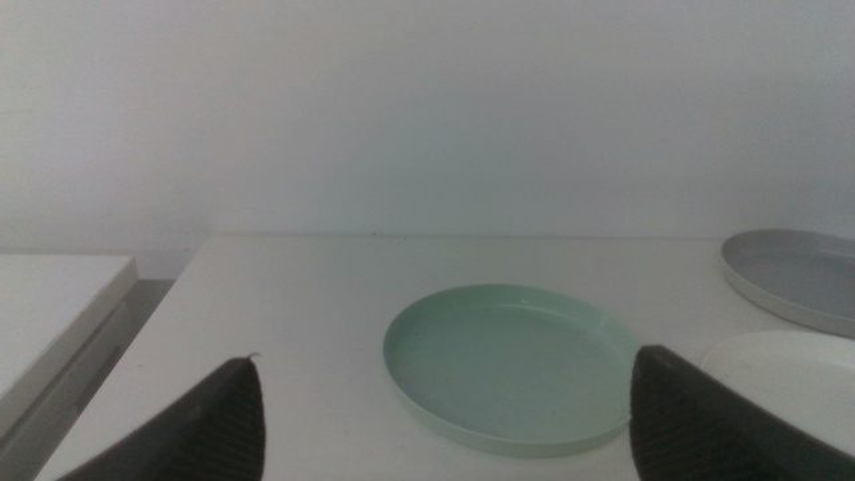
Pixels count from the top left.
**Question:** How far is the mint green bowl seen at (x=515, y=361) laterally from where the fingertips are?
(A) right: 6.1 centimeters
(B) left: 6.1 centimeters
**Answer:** A

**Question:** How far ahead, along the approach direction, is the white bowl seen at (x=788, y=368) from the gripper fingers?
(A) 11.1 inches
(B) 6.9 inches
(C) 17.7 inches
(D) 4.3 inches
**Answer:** A

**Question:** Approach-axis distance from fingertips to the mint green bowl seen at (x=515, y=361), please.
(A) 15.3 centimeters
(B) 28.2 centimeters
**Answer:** B

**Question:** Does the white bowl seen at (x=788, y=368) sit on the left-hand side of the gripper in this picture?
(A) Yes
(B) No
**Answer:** B

